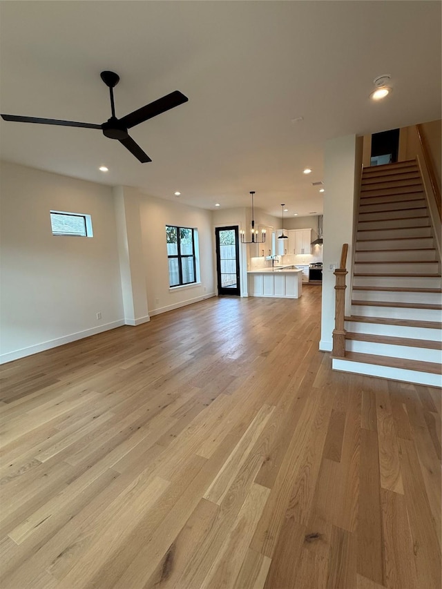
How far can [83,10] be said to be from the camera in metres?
1.46

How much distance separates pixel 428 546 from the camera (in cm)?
123

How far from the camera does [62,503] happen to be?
5.07 ft

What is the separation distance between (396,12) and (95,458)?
3.55 meters

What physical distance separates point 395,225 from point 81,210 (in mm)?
5578

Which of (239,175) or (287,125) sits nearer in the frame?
(287,125)

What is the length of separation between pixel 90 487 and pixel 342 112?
3.87 metres

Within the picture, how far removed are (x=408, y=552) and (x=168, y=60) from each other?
3.25 meters

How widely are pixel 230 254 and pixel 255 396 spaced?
6280 millimetres

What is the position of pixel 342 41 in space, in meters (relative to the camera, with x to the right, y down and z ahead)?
(0.82, -1.72, 1.73)

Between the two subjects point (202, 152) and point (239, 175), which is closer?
point (202, 152)

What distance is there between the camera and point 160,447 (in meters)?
1.96

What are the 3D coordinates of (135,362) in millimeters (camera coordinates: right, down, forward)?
(-1188, 943, 3555)

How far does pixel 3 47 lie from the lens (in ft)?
5.60

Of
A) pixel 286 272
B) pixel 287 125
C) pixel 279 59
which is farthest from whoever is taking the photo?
pixel 286 272

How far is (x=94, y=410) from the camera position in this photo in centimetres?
248

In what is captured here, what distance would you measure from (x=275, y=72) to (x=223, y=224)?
6287 millimetres

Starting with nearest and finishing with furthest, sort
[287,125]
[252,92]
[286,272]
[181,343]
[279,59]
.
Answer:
[279,59] < [252,92] < [287,125] < [181,343] < [286,272]

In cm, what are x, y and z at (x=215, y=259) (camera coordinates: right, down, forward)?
(-17, -116, 858)

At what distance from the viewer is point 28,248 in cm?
392

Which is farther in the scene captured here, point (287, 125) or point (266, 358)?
point (266, 358)

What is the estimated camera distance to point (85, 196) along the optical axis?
4727 mm

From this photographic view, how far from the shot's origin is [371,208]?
4.88 meters
